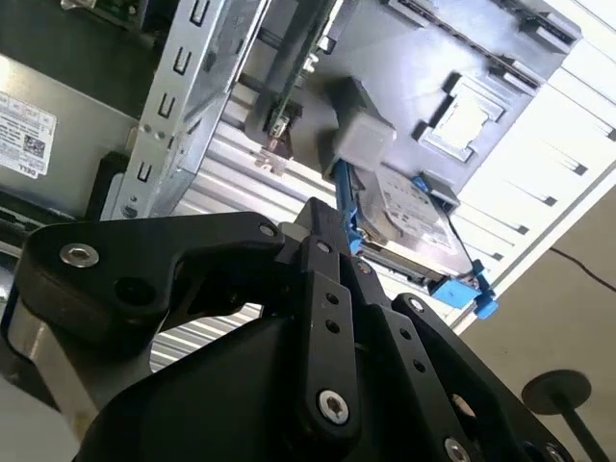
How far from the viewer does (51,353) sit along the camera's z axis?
0.067m

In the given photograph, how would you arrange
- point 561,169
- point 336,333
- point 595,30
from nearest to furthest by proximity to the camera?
point 336,333 < point 595,30 < point 561,169

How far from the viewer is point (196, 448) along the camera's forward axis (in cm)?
5.3

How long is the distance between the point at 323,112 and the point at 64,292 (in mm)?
302

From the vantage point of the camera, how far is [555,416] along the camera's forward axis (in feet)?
6.379

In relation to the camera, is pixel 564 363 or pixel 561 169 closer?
pixel 561 169

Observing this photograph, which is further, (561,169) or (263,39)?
(561,169)

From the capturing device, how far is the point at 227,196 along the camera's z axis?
38.9cm

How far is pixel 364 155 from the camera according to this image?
0.218m

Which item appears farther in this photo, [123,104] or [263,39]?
[263,39]

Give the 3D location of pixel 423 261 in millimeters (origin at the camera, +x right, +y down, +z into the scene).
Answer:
(75, 20, 246)

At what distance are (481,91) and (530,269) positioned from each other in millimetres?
1376

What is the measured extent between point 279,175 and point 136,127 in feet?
0.287

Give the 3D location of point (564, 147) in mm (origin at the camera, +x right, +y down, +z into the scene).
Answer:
(246, -79, 361)

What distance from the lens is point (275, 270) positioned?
0.361 ft

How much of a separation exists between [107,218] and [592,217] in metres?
1.605

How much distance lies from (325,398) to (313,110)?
306 millimetres

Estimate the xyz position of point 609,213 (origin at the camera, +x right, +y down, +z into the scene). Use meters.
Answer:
(1.079, -0.061, 1.343)

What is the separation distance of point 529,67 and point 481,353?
1.667 meters

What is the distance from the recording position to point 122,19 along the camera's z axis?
0.296 metres

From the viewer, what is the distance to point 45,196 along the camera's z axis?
0.220 meters

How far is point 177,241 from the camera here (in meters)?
0.087

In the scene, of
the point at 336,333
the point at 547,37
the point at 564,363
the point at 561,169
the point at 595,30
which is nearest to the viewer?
the point at 336,333
